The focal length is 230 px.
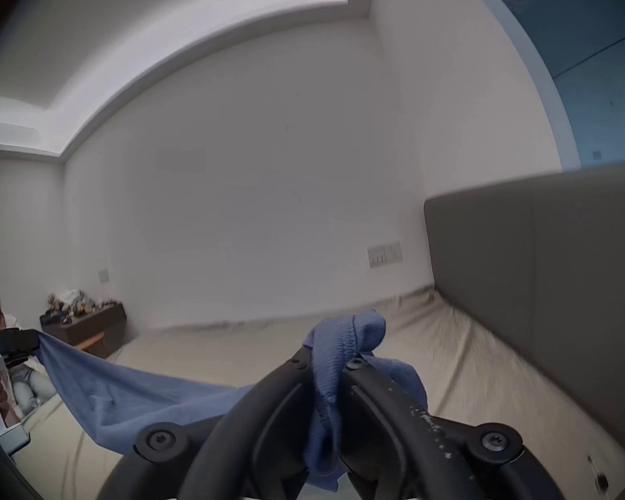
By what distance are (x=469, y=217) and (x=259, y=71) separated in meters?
1.402

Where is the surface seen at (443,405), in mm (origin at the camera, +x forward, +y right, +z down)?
(398, 306, 379)

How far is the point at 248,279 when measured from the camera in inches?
49.42

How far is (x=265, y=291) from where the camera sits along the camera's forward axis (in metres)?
1.255

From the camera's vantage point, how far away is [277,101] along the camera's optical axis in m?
1.117

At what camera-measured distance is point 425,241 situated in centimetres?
112.2

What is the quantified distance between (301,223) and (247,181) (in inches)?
15.10

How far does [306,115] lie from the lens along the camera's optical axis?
1.111 metres

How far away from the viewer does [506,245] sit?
0.451 meters

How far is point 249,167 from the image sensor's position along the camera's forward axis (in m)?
1.177

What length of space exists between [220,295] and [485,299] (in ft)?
4.375

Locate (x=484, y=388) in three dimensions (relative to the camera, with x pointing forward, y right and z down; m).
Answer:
(0.386, 0.427, 0.355)

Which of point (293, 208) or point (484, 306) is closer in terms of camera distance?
point (484, 306)

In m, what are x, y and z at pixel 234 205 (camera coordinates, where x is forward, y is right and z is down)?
(1.211, -0.442, -0.248)

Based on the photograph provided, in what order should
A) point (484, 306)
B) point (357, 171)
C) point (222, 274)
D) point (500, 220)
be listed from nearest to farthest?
point (500, 220)
point (484, 306)
point (357, 171)
point (222, 274)

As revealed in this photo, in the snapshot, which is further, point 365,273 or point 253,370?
point 365,273

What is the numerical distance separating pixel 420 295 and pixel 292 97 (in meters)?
1.317

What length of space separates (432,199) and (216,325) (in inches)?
54.98

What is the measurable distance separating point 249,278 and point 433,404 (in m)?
1.085

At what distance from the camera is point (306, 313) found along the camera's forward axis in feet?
4.088

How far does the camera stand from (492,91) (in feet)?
1.280

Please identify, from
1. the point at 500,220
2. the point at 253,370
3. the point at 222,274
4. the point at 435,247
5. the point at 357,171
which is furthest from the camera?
the point at 222,274
